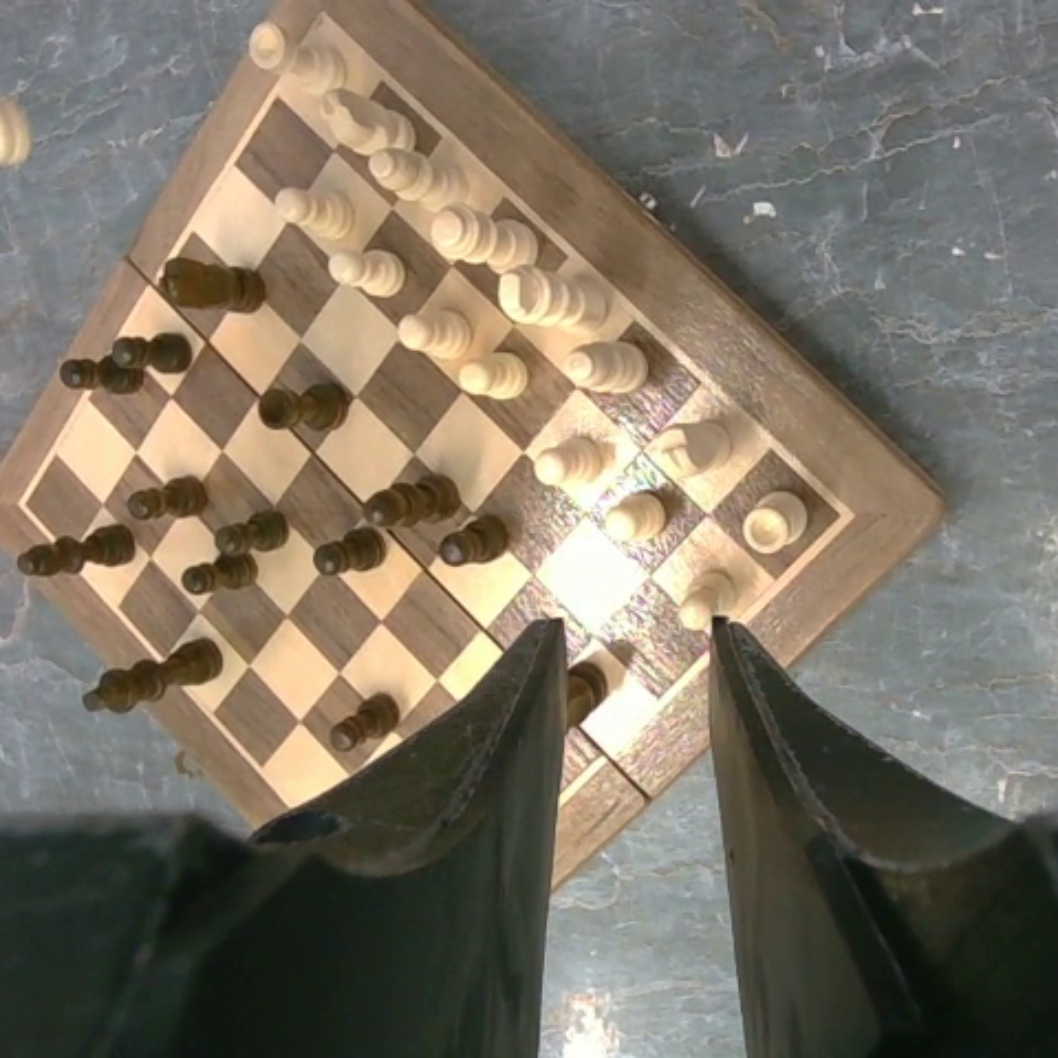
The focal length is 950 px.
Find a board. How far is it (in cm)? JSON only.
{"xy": [402, 629], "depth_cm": 35.2}
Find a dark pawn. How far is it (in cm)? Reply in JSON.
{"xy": [358, 552], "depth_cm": 33.8}
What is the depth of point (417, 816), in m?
0.08
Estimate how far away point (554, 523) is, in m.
0.33
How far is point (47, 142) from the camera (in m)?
0.40
